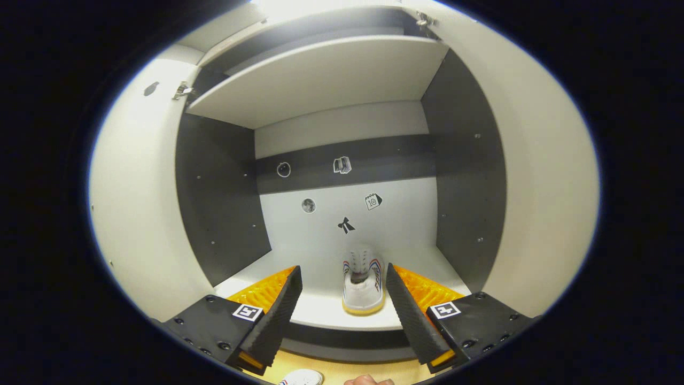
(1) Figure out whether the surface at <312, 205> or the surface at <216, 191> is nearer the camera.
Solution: the surface at <216, 191>
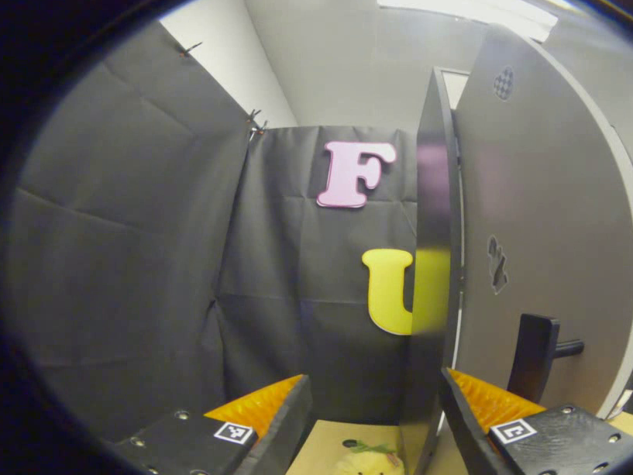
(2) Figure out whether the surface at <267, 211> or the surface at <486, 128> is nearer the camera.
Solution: the surface at <486, 128>
